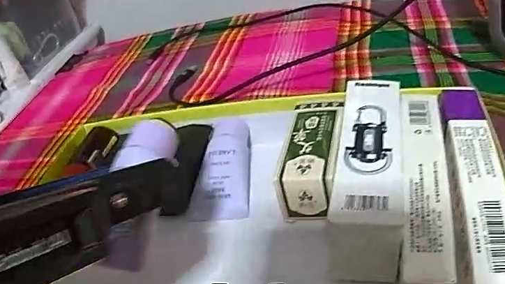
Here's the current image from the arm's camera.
For the white box @ (365, 212) to be deleted by the crop, which half of the frame should be trimmed off, right or left?
(a) left
(b) right

(b) right

Does hugging the right side of the frame give less or more clearance from the white box @ (365, 212) than hugging the left side?
(a) less
(b) more

(a) less

